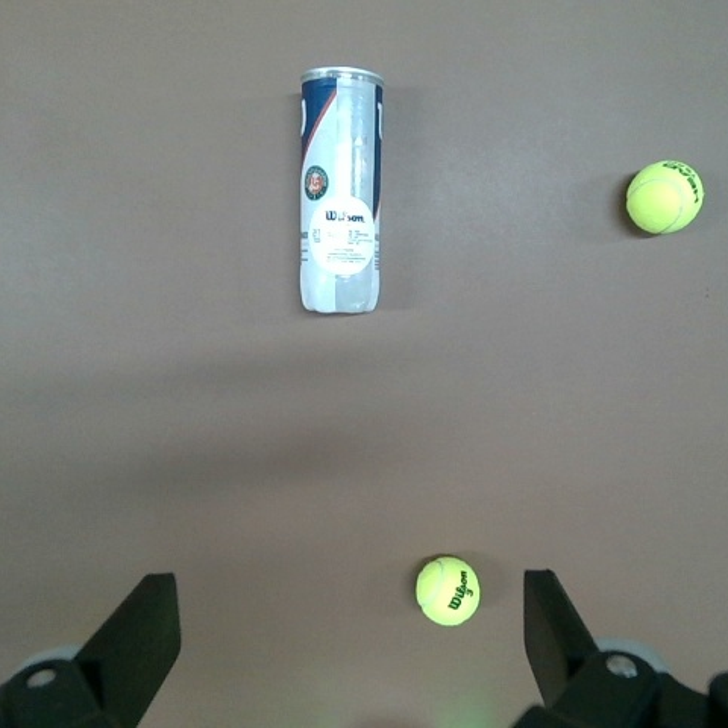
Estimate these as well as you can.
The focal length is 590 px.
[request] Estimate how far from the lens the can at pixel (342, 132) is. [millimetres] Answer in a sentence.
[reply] The camera is separated from the can at pixel (342, 132) by 516 mm.
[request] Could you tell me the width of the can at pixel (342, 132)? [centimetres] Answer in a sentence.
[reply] The width of the can at pixel (342, 132) is 7.2 cm.
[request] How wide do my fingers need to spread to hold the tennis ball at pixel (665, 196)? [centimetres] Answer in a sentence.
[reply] The tennis ball at pixel (665, 196) measures 6.6 cm across.
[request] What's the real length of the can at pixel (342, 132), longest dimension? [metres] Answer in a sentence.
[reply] In the real world, the longest dimension of the can at pixel (342, 132) is about 0.212 m.
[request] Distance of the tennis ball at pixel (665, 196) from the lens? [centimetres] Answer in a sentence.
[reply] In camera coordinates, the tennis ball at pixel (665, 196) has a depth of 53.5 cm.
